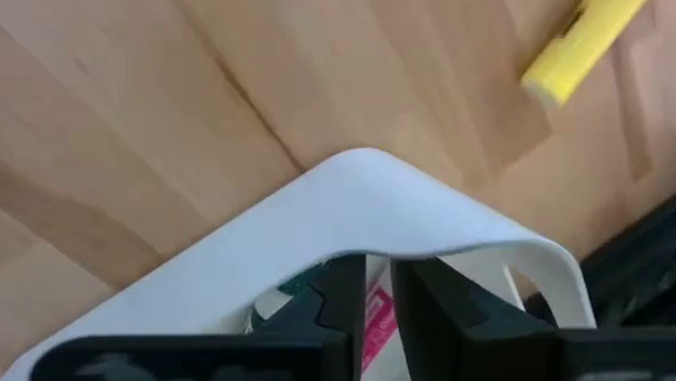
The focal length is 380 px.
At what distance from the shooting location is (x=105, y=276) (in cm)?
14.6

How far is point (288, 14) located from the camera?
0.122 meters

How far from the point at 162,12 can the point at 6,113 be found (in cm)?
5.6

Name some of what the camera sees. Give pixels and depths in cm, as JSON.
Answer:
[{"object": "white bin", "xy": [385, 203], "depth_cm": 10.8}]

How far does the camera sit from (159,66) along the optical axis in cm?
12.0

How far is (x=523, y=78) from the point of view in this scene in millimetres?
145

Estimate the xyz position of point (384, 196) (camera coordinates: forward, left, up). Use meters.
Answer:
(0.111, -0.014, -0.002)

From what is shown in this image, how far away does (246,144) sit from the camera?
137mm

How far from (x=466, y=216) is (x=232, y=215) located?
90 mm

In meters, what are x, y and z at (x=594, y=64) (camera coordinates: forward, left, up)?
(0.157, -0.109, 0.053)

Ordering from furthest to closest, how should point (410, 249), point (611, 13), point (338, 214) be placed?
point (611, 13)
point (338, 214)
point (410, 249)

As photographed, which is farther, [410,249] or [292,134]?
[292,134]

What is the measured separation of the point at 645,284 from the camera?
20.2 cm

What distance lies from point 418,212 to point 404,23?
0.071 metres

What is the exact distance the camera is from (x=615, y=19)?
0.448 feet

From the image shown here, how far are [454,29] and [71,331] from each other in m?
0.183

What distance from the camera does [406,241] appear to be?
0.299 ft

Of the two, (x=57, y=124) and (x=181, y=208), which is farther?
(x=181, y=208)
